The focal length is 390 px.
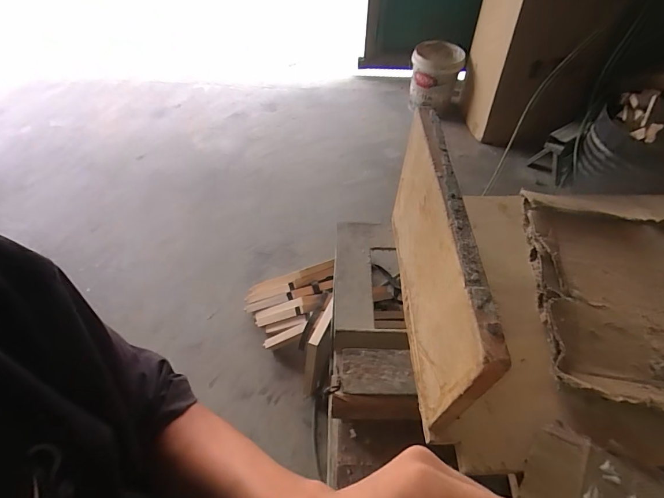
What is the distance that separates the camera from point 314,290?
1.48 metres

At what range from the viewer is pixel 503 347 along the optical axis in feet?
0.91

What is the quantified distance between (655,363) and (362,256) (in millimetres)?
524

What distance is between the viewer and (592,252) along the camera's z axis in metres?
0.55

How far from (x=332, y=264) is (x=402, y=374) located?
1.04 meters

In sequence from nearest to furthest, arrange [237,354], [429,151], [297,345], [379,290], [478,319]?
1. [478,319]
2. [429,151]
3. [297,345]
4. [237,354]
5. [379,290]

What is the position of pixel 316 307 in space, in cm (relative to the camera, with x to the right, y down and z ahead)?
(-5.3, 20.4, 135.4)

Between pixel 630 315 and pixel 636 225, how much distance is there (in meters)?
0.17

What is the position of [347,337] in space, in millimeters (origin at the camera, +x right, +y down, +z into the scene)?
(25, 151, 657)

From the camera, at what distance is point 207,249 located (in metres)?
1.98

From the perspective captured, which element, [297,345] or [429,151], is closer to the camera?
[429,151]

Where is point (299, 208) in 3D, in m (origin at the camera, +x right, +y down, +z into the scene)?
(-0.180, -0.218, 2.100)

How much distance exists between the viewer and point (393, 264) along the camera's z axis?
179.1 centimetres

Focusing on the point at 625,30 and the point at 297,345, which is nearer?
the point at 297,345

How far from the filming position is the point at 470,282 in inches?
12.24

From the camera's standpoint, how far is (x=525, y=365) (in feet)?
1.55

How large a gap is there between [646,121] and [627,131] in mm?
173

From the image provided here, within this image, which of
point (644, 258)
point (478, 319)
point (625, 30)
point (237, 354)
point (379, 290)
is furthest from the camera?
point (625, 30)

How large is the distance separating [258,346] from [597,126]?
226.3 centimetres

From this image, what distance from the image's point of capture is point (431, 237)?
0.40 meters

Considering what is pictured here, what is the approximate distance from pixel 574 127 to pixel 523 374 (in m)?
2.46

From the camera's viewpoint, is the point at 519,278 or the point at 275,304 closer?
the point at 519,278

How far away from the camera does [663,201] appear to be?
0.62 meters
